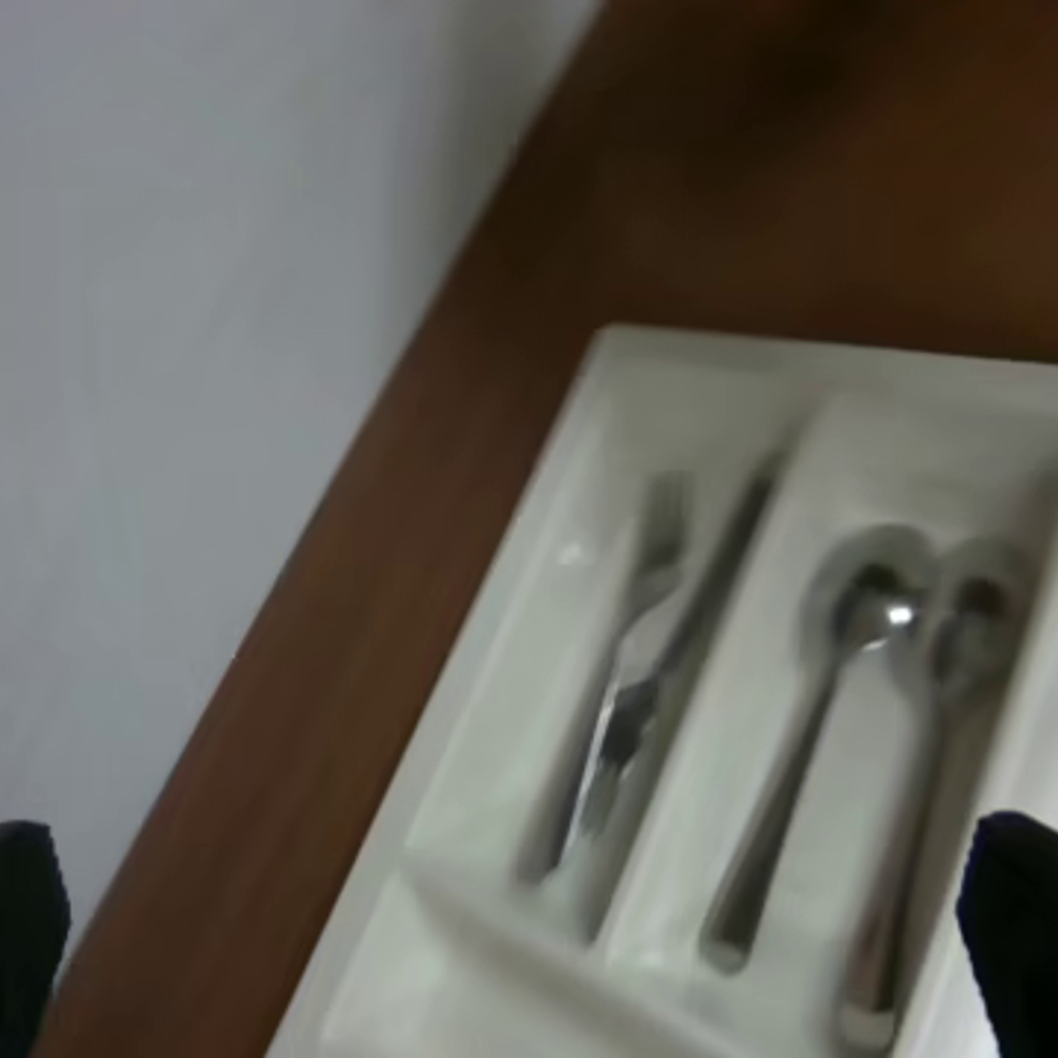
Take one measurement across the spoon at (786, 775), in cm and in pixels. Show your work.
Physical size ≈ 18.5 cm
Edges: (706, 957), (897, 527)
Size in the image = √((897 − 706)² + (957 − 527)²) = 471 px
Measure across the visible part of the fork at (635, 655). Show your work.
Physical size ≈ 17.0 cm
Edges: (585, 836), (685, 477)
Size in the image = √((685 − 585)² + (836 − 477)²) = 373 px
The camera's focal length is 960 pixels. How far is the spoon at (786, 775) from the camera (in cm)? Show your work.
Distance = focal length × physical size ÷ size in the image = 960 × 18.5 ÷ 471 = 37.7 cm
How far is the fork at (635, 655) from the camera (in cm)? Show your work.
Distance = focal length × physical size ÷ size in the image = 960 × 17.0 ÷ 373 = 43.8 cm
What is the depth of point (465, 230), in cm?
63.0
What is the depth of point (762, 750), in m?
0.379
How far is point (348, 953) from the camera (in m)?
0.391
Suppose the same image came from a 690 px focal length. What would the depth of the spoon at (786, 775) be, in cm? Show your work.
Distance = focal length × physical size ÷ size in the image = 690 × 18.5 ÷ 471 = 27.1 cm
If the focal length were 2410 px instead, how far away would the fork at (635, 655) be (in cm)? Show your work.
Distance = focal length × physical size ÷ size in the image = 2410 × 17.0 ÷ 373 = 109.8 cm
